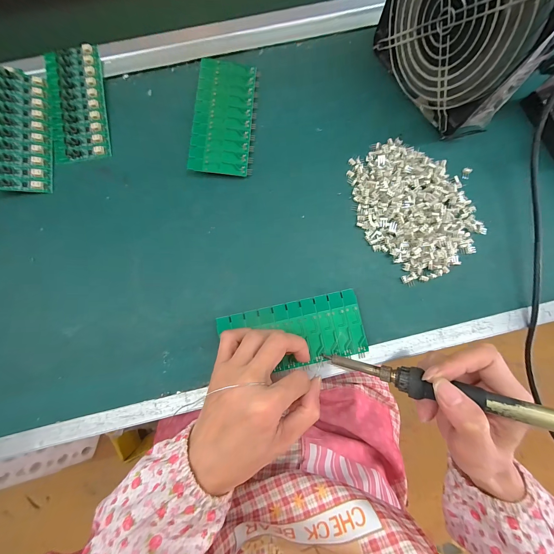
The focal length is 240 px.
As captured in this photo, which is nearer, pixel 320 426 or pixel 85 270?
pixel 85 270

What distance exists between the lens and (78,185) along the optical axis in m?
0.27

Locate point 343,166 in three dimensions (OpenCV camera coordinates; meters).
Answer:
(0.074, -0.123, 0.272)

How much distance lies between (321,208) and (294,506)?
0.30 m

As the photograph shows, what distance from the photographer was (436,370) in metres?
0.18

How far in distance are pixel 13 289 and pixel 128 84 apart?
261 mm

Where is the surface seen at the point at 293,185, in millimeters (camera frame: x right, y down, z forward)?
(18, -102, 270)

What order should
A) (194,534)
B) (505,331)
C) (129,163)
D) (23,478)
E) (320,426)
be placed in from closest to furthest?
(194,534) < (505,331) < (129,163) < (320,426) < (23,478)

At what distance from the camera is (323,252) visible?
262 mm

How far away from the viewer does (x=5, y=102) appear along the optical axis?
262 millimetres

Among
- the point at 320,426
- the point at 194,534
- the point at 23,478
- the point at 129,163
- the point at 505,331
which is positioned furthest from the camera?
the point at 23,478

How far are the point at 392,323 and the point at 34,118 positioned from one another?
0.45m

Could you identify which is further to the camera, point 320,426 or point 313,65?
point 320,426

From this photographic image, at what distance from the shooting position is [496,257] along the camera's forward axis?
10.12 inches

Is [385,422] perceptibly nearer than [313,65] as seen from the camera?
No

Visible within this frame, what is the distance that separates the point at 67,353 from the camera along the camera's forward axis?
0.804ft

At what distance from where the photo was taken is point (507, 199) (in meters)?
0.27

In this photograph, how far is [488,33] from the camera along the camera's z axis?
0.643 feet

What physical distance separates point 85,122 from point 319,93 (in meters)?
0.27

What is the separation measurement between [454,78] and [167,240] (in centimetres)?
32.2

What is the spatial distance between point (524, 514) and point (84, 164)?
0.52 m

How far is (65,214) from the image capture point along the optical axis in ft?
0.85

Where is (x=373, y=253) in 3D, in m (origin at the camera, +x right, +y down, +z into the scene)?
(0.103, -0.025, 0.258)
